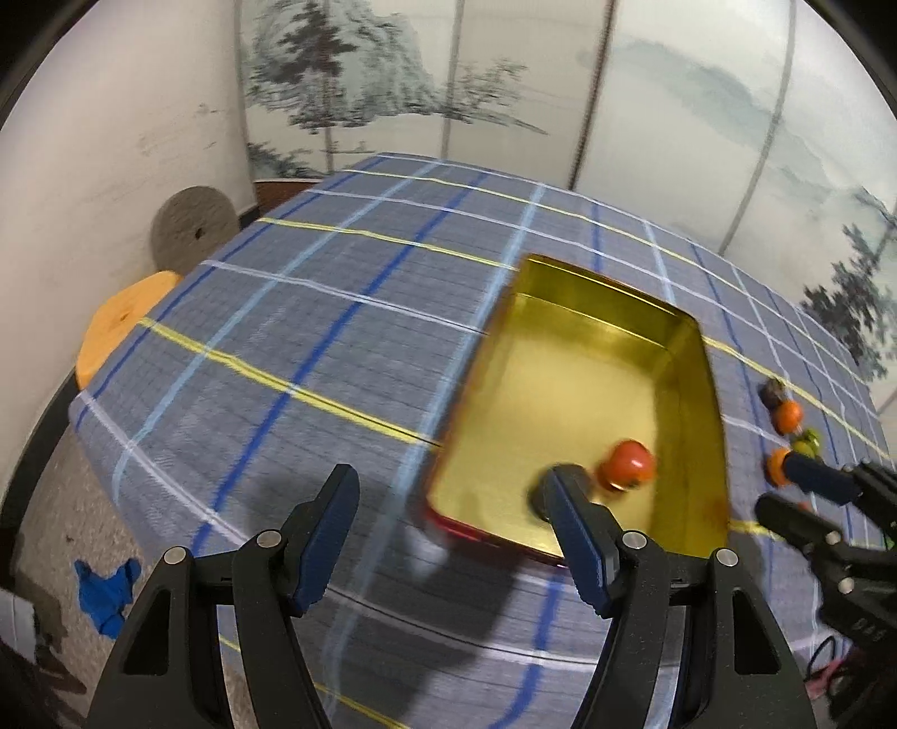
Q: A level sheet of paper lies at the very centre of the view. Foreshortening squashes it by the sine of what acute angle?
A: around 49°
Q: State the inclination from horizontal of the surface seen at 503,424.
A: around 2°
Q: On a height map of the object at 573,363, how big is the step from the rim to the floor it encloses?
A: around 4.5 centimetres
